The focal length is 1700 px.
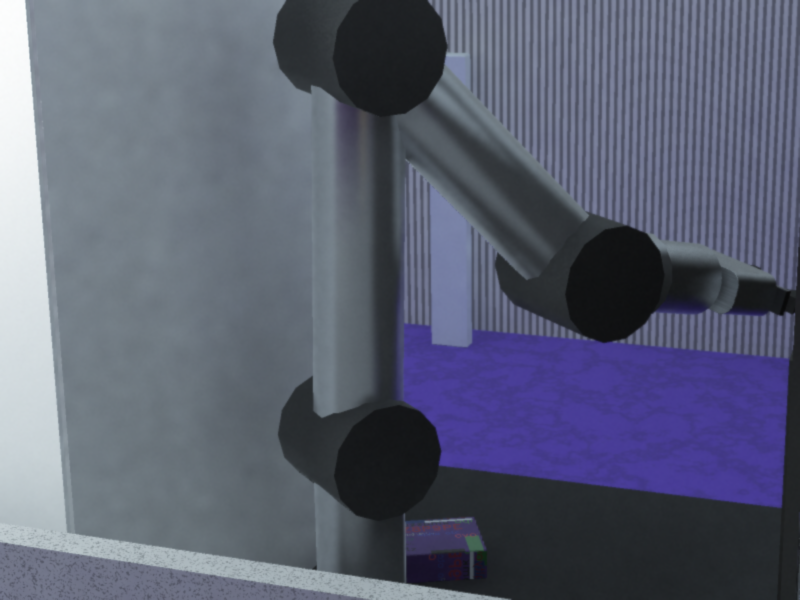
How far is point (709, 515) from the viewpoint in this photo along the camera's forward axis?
1613 millimetres

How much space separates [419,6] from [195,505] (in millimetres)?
426

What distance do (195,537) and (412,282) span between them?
3.695m

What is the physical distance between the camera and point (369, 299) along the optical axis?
4.077ft

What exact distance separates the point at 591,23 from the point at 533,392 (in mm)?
1022

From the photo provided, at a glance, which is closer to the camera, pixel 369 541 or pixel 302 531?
pixel 369 541

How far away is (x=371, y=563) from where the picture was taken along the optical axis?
51.19 inches

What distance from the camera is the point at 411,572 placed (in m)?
1.481

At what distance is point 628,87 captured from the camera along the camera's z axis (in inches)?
182.10

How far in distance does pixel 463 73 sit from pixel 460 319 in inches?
27.49

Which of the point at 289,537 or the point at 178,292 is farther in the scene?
the point at 289,537

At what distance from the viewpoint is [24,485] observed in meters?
1.181

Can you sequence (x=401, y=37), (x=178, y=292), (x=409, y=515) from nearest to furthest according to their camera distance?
(x=401, y=37) → (x=178, y=292) → (x=409, y=515)

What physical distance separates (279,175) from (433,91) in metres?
0.215

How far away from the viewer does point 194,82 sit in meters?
1.255

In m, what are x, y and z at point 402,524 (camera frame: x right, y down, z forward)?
(0.002, 0.174, 1.316)

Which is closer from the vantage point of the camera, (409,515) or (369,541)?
(369,541)

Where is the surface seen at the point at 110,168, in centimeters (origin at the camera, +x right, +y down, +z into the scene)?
(-20.0, -9.1, 117.0)

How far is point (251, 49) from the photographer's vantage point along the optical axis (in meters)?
1.324

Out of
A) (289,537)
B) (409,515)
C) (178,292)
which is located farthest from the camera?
(409,515)

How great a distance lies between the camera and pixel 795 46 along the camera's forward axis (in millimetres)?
4442

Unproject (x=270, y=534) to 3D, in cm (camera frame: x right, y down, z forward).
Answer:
(-11.0, 19.9, 143.8)

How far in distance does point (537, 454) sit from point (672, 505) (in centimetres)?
240.0
